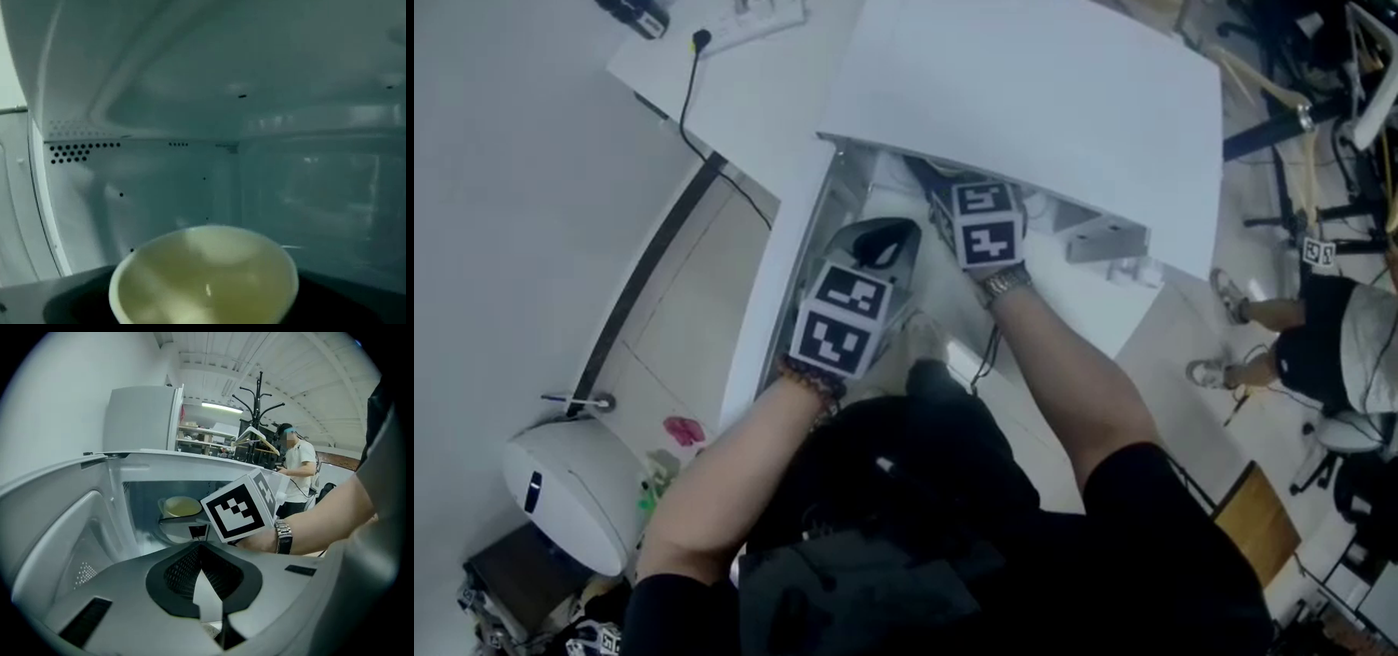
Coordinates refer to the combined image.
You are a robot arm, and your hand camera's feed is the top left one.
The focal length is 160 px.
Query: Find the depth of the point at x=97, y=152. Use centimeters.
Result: 12.2 cm.
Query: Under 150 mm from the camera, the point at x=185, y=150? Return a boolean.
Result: False
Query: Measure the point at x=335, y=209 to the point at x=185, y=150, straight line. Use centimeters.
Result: 21.2 cm.
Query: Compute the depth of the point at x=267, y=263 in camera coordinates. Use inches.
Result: 3.3 in.
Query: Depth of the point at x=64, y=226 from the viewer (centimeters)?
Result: 9.7 cm.
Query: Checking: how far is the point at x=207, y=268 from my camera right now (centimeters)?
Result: 9.9 cm.
